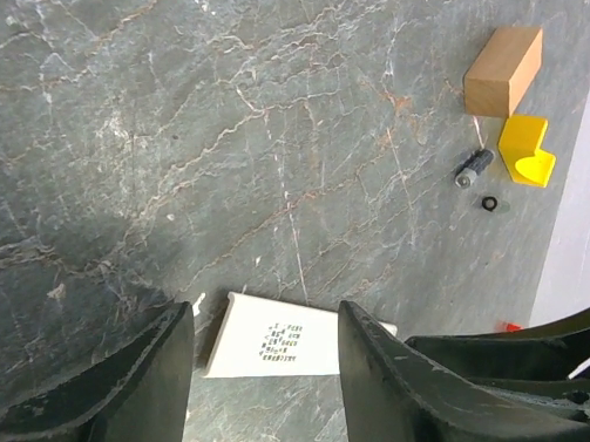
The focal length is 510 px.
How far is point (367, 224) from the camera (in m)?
0.229
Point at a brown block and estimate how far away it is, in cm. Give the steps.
Position in the image: (501, 74)
Edge pixels: (477, 114), (528, 27)
Size in the image = √((528 - 477)² + (114 - 27)²) = 101 px
Physical size ≈ 5.5 cm
Distance from the camera = focal length × physical size / size in the image = 510 × 5.5 / 101 = 27.8 cm
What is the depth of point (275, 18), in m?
0.148
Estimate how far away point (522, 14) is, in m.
0.319
